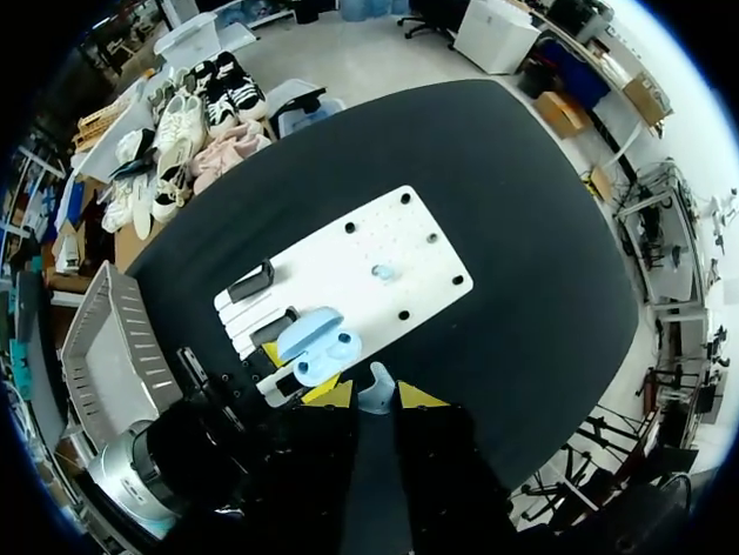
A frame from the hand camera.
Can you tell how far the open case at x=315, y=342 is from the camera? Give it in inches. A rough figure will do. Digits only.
6
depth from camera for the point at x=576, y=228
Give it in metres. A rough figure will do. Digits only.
0.33
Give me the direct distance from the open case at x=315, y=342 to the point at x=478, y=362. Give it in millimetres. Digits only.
233
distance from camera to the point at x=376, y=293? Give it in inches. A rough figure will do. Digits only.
11
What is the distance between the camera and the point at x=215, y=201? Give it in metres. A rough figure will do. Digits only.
0.30
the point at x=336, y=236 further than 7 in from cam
Yes.
